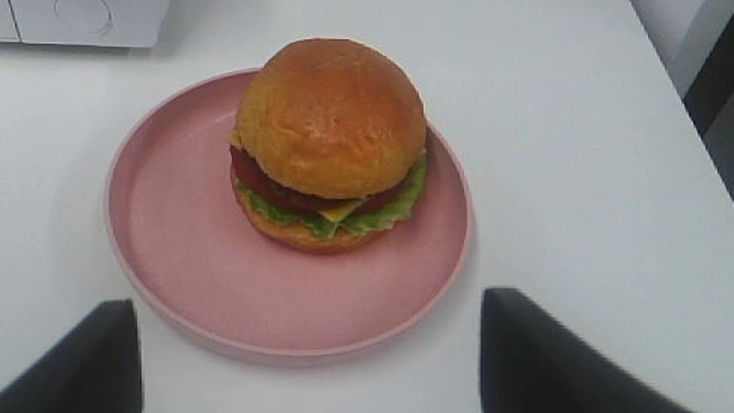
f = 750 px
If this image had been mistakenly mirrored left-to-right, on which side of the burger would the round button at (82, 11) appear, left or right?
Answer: Right
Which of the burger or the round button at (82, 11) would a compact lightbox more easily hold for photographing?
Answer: The round button
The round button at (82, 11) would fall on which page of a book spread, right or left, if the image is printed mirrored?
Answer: Right
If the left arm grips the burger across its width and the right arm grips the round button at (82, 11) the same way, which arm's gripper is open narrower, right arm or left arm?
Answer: Right arm
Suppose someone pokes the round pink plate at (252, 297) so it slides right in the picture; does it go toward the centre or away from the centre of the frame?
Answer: Toward the centre
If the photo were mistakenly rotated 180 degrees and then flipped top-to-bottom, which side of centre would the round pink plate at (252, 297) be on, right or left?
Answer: Right
